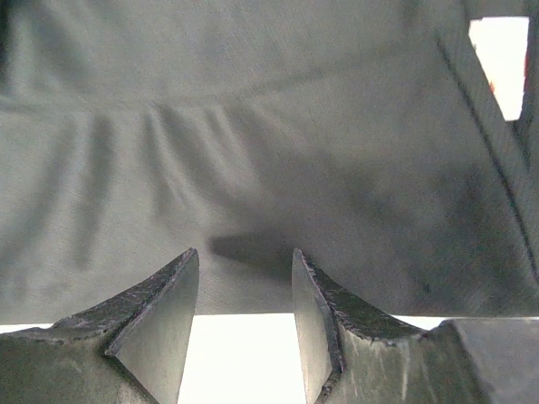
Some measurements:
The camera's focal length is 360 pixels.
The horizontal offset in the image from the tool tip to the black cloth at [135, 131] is 1.8 inches left.
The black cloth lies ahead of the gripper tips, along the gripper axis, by 1.6 inches.
